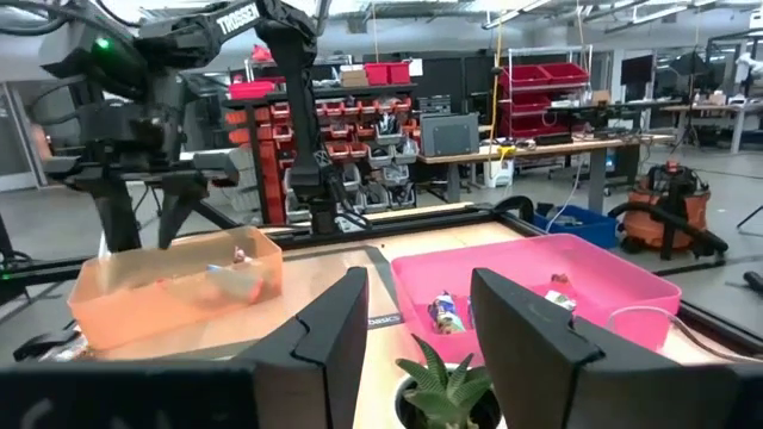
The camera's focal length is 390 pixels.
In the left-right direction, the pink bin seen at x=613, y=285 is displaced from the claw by 27 cm right.
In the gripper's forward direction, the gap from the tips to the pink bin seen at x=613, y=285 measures 31 cm.
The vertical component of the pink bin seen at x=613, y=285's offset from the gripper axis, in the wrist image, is 18 cm down.
